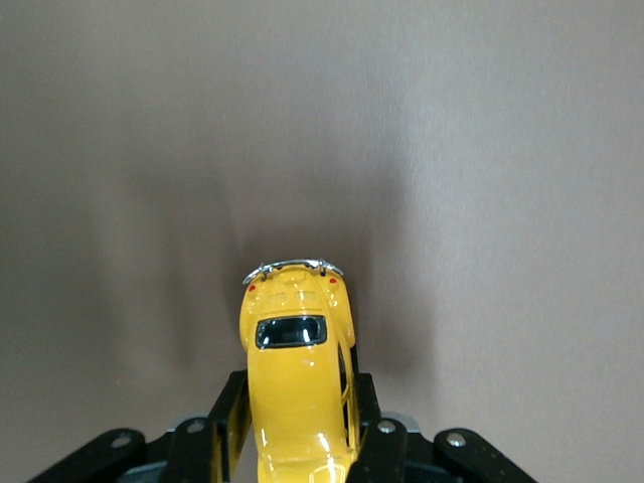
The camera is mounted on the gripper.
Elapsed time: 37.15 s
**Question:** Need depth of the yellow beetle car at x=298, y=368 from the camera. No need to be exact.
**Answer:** 0.13 metres

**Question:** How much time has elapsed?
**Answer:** 37.15 s

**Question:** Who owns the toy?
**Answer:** The photo can't show who owns it.

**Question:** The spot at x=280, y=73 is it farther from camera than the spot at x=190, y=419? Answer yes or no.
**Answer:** yes

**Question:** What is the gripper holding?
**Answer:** It is holding a yellow toy car between its jaws.

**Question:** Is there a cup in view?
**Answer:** No, there isn't.

